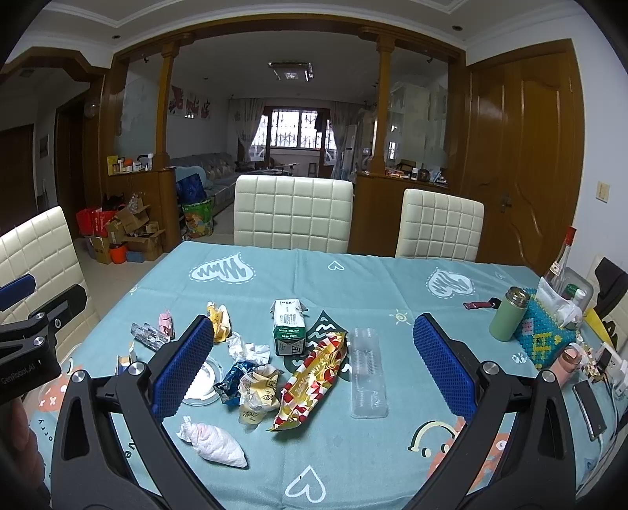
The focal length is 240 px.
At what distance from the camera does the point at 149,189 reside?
6.203 ft

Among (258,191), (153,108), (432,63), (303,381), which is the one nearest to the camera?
(303,381)

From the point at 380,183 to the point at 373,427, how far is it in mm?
1890

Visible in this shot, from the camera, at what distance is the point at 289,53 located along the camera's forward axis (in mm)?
2585

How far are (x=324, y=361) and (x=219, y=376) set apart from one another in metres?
0.154

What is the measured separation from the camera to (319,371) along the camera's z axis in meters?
0.308

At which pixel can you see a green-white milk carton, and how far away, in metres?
[289,332], 0.348 metres

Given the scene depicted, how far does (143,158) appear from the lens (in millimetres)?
1974

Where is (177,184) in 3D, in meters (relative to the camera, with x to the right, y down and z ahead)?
(-1.547, -0.762, 2.378)

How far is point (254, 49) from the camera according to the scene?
238.5cm

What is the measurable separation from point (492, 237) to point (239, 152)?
5261 mm

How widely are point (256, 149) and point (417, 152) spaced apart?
12.716 ft

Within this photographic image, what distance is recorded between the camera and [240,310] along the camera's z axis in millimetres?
438

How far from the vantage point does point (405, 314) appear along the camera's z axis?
46.3 cm

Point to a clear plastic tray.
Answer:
[367,371]

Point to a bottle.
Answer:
(561,259)

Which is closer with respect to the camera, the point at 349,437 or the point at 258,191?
the point at 349,437

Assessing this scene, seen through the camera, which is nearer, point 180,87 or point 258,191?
point 258,191

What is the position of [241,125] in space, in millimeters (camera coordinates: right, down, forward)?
(-1663, -2909, 4875)

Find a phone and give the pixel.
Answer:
(589,408)

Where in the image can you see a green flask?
[508, 314]

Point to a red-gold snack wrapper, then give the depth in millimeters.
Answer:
(312, 381), 292 millimeters

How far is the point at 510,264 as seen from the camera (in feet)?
3.947
